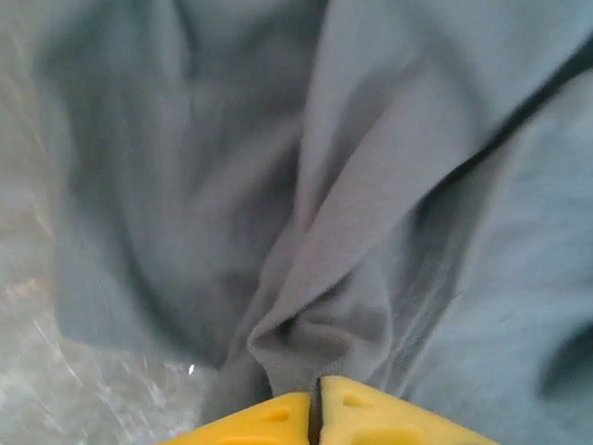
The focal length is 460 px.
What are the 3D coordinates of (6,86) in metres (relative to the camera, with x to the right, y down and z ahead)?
(-0.098, -0.046, 0.158)

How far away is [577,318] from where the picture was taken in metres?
0.175

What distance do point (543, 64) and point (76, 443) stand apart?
0.711 ft

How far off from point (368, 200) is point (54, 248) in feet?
0.393

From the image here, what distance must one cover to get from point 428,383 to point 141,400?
0.118 meters

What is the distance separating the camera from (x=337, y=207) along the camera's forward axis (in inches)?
4.83

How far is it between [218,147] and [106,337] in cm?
8.4

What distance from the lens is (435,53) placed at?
0.405 ft

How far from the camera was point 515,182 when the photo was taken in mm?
141

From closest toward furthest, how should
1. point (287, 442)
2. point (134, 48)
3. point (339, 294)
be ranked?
point (287, 442) < point (339, 294) < point (134, 48)

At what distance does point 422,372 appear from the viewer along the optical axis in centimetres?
17.9

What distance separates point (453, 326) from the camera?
0.169 m

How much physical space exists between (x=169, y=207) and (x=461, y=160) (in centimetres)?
10.0

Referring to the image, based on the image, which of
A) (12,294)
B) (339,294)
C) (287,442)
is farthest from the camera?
(12,294)

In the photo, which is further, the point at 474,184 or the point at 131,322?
the point at 131,322

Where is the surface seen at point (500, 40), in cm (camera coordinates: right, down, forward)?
(5.4, -4.9, 12.1)

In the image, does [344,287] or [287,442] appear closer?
[287,442]

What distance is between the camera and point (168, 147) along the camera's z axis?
0.161 metres

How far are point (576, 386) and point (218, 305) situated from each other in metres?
0.150

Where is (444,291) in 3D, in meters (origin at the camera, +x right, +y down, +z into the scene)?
(0.053, 0.025, 0.161)

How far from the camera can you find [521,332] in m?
0.177

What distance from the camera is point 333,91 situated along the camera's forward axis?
12.8 centimetres

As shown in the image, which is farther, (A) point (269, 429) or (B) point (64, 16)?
(B) point (64, 16)
